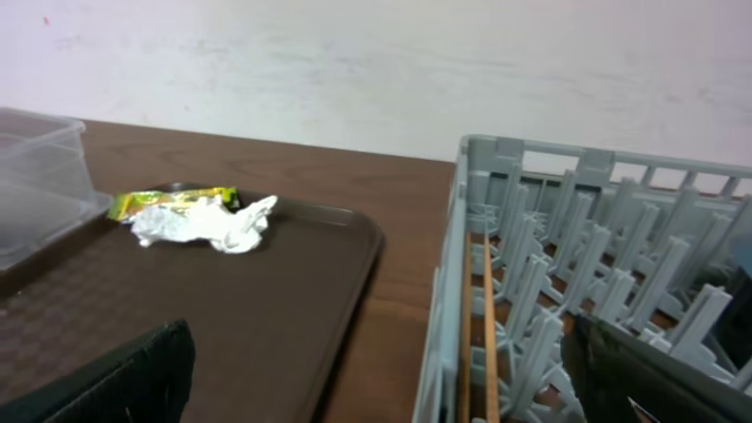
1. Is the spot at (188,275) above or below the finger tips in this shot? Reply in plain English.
The spot at (188,275) appears above the finger tips in the shot.
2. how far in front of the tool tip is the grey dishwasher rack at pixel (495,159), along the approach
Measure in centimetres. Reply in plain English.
The along-axis distance from the fingertips to the grey dishwasher rack at pixel (495,159) works out to 34.9 centimetres.
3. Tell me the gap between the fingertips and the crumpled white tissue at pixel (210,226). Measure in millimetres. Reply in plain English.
The distance separating the crumpled white tissue at pixel (210,226) from the fingertips is 337 millimetres.
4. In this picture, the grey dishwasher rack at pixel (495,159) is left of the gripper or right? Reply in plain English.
To line up with the grey dishwasher rack at pixel (495,159), the gripper must shift right.
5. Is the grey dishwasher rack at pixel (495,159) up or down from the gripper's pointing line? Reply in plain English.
In the end effector's frame, pointing straight at the grey dishwasher rack at pixel (495,159) requires the gripper to move down.
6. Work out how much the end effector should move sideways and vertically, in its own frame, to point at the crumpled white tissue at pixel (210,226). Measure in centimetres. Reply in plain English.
In the tool frame, pointing the fingers straight at the crumpled white tissue at pixel (210,226) calls for a shift of 16.7 centimetres to the left and 10.5 centimetres down.
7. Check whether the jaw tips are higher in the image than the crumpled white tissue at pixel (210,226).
No.
